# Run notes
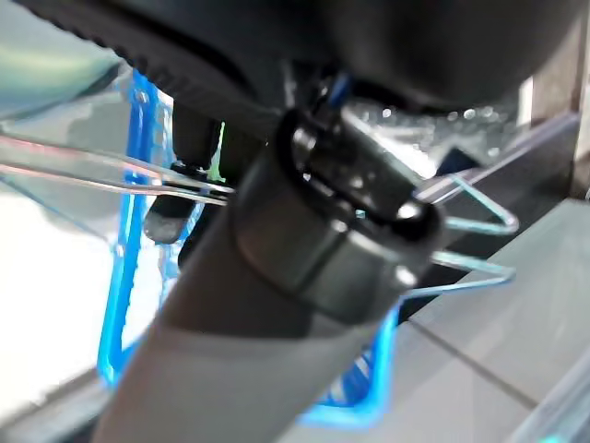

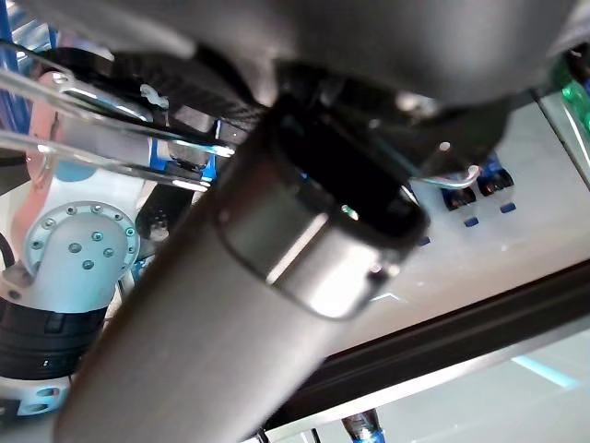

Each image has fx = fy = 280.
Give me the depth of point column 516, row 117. 68.5 cm
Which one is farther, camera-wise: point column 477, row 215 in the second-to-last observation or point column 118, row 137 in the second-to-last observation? point column 477, row 215 in the second-to-last observation
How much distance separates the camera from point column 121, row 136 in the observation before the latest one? 46.1 cm
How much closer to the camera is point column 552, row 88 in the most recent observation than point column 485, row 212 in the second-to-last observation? 15.1 cm
